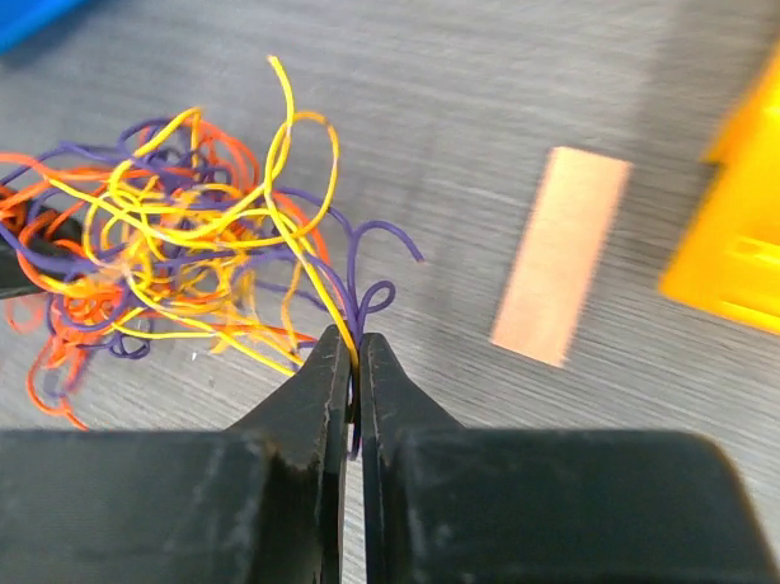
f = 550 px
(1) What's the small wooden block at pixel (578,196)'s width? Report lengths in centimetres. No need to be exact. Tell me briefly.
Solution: In reality, the small wooden block at pixel (578,196) is 3 centimetres wide.
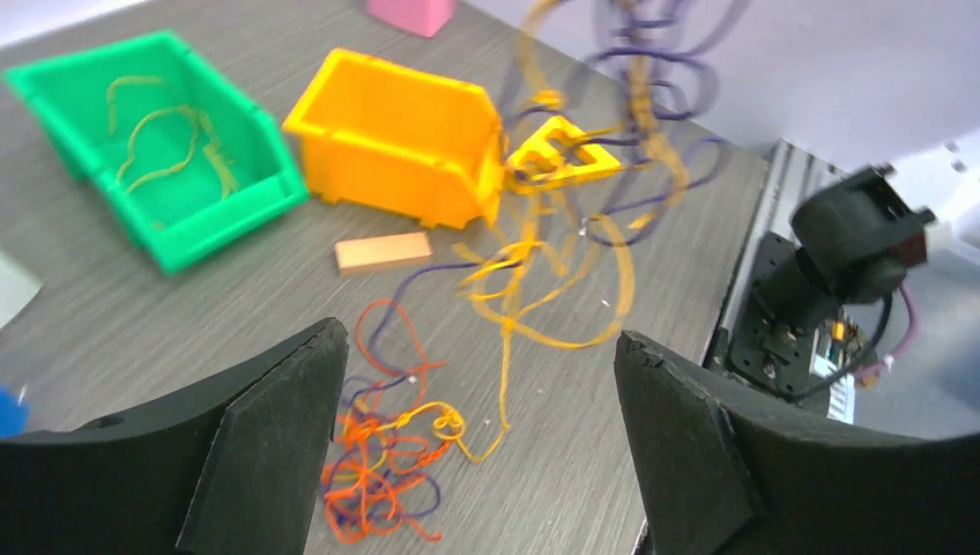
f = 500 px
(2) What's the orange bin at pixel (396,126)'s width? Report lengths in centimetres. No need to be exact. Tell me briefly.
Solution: In reality, the orange bin at pixel (396,126) is 13 centimetres wide.
